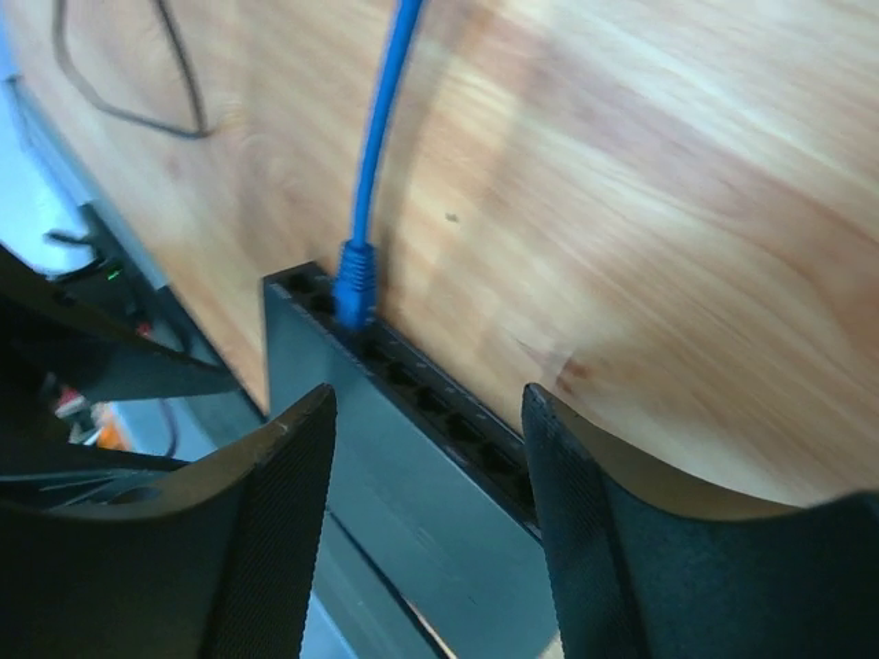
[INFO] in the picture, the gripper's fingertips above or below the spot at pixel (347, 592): above
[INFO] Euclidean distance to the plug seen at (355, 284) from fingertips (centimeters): 5.2
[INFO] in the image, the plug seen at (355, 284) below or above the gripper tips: above
